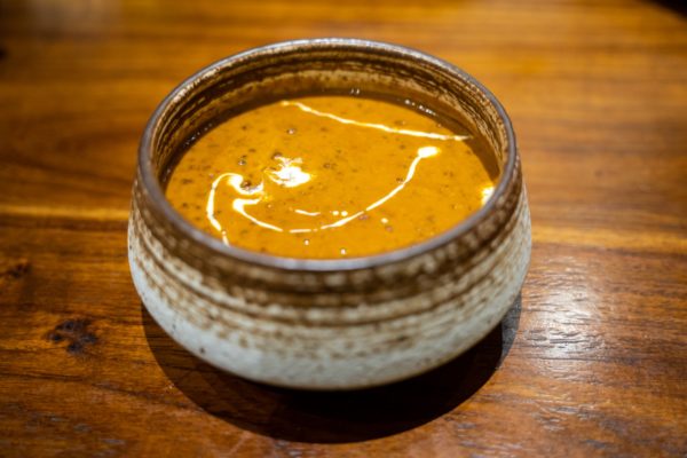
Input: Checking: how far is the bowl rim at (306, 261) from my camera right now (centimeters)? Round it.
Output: 35 cm
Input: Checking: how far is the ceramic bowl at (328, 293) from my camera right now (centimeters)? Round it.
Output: 35 cm
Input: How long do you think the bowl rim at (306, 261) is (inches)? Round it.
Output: 5 in
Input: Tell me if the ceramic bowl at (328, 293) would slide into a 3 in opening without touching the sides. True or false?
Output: false
